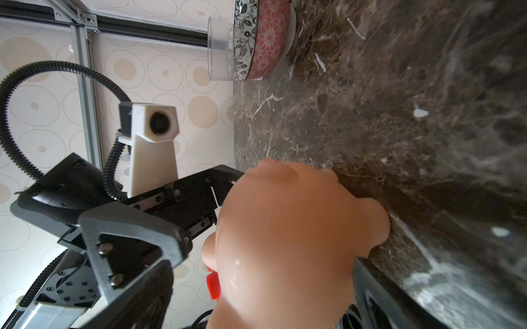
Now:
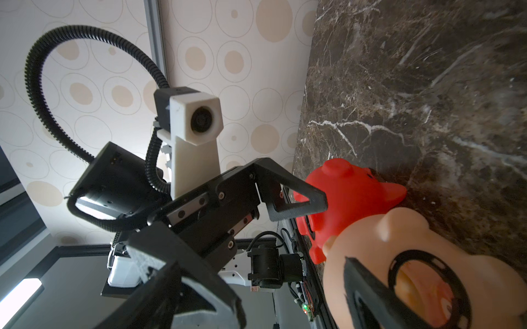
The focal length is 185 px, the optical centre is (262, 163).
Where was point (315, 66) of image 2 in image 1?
[237, 146]
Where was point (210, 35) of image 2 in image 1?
hidden
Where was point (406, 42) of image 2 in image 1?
[267, 143]
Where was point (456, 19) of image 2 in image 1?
[278, 136]
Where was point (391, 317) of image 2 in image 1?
on the gripper
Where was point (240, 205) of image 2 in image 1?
moved
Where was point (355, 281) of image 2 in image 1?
on the gripper
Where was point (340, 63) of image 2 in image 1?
[246, 147]
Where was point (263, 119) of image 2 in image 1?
hidden
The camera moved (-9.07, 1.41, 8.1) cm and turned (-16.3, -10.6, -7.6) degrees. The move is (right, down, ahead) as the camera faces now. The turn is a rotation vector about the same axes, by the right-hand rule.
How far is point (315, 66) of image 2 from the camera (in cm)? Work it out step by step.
Same point in image 1: (237, 146)
Lens distortion: small, but non-square pixels can throw off triangulation
Estimated depth ≈ 46.5 cm
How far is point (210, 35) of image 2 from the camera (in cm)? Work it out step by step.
Same point in image 1: hidden, so can't triangulate
Estimated depth ≈ 52.4 cm
